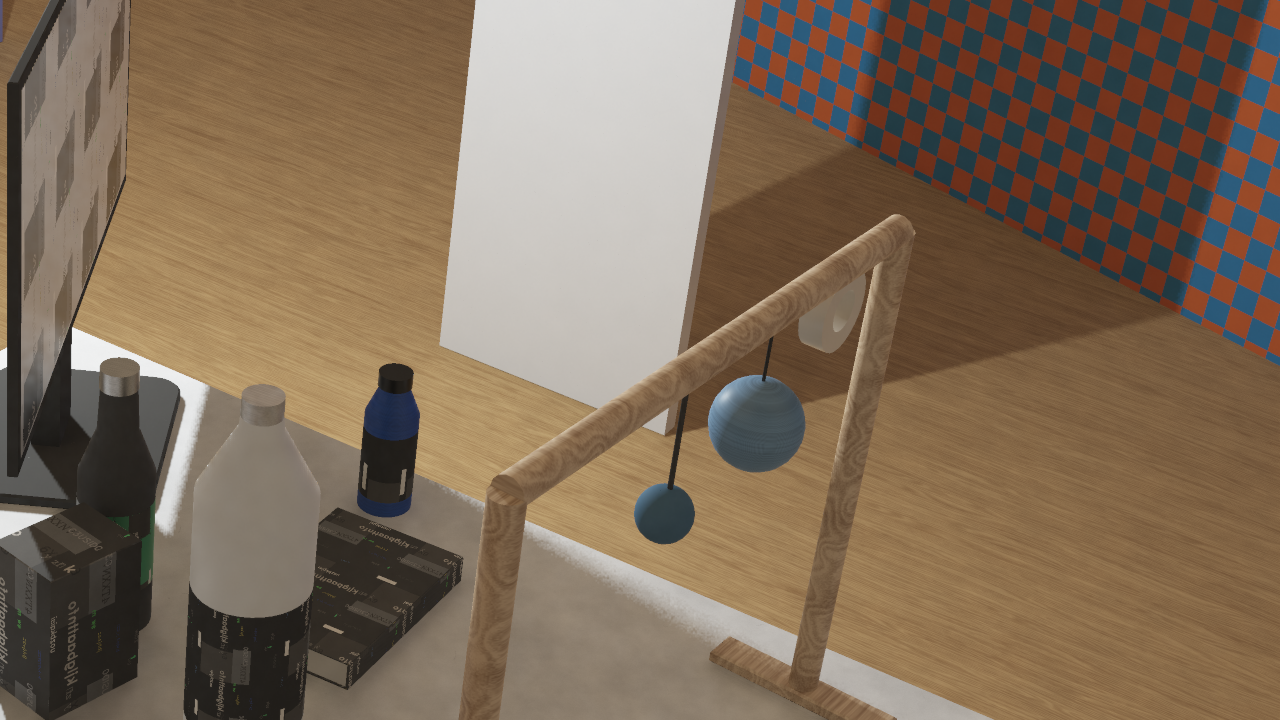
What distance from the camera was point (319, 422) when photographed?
137.21 inches

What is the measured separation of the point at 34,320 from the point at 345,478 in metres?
0.385

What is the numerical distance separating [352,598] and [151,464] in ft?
0.672

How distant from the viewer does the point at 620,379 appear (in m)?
3.579

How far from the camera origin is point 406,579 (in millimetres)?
1913

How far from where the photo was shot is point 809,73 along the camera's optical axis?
15.434 ft

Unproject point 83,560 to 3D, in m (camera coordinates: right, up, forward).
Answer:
(-0.409, -0.147, 1.699)

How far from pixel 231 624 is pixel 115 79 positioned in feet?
2.183

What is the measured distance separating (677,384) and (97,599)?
0.541 m

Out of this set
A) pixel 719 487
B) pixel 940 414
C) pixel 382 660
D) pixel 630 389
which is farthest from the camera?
pixel 940 414

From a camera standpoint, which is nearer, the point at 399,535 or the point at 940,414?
the point at 399,535

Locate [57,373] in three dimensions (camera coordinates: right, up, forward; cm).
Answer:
(-50.4, -1.2, 200.3)

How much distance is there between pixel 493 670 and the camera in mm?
1356

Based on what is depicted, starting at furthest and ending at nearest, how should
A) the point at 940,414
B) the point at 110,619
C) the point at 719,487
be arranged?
the point at 940,414
the point at 719,487
the point at 110,619

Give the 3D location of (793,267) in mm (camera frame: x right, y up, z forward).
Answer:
(275, 166, 4152)

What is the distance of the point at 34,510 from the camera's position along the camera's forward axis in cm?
196.9

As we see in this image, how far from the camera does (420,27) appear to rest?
4.901 meters

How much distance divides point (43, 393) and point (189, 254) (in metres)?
2.062

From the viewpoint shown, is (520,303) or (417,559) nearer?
(417,559)

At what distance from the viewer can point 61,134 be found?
1.819m

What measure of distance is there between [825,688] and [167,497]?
0.595 metres

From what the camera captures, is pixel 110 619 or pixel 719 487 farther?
pixel 719 487

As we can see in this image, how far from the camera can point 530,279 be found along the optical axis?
11.776 ft
